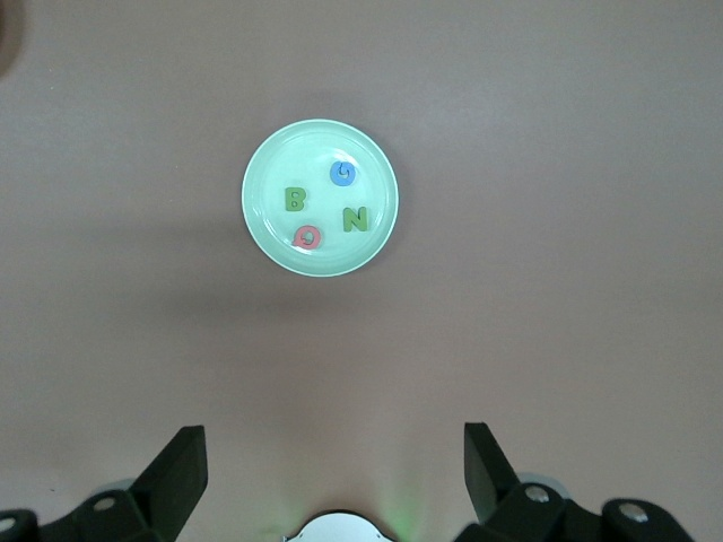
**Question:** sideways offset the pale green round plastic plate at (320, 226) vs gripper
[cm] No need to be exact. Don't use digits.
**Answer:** Left four centimetres.

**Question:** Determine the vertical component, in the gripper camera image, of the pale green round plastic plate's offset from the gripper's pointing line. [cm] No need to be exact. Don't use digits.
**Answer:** Up seven centimetres.

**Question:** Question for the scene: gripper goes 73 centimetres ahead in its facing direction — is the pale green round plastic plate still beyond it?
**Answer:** Nope.

